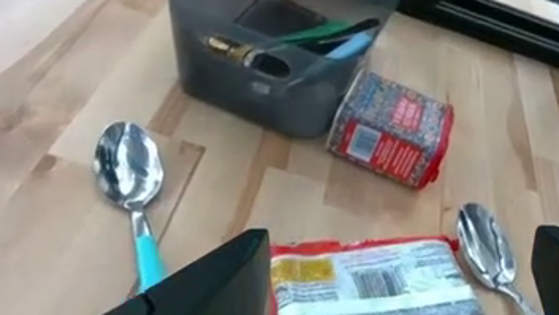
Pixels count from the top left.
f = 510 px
<question>Tell me the distance from the viewpoint to the spot at column 420, row 49.</question>
<answer>51.9 cm.</answer>
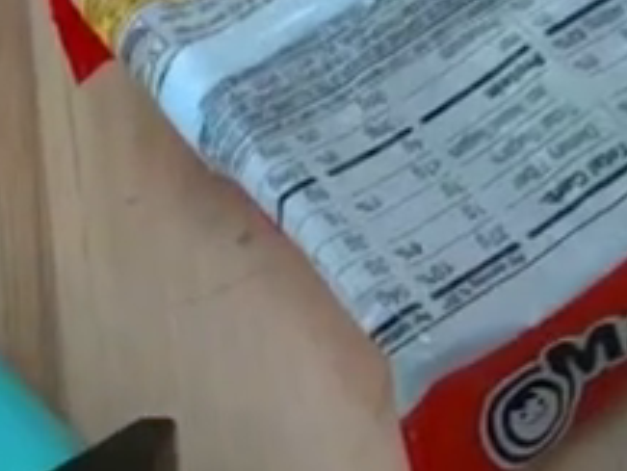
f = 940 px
<question>Tell me the distance from the viewpoint to the spot at column 1, row 200.</question>
<answer>17.2 cm.</answer>
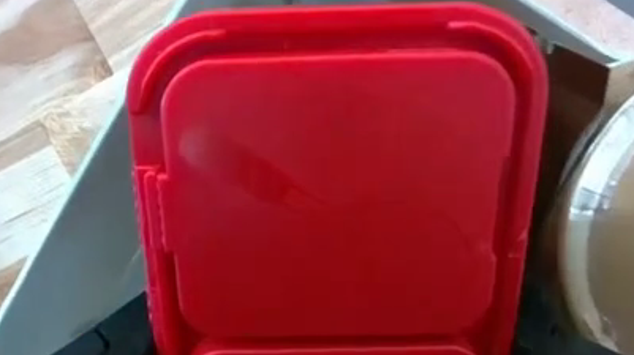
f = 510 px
<question>Tell me the distance from the viewpoint to the spot at column 299, row 142.</question>
<answer>6.1 cm.</answer>
